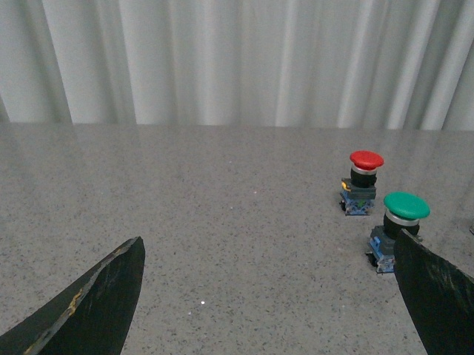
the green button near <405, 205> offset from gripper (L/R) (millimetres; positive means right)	145
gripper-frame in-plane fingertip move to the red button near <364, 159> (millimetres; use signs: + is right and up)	[140, -79]
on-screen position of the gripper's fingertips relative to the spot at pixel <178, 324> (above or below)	above
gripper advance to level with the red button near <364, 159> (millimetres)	231
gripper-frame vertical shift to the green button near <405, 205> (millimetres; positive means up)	-82
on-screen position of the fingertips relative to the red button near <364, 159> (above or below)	below
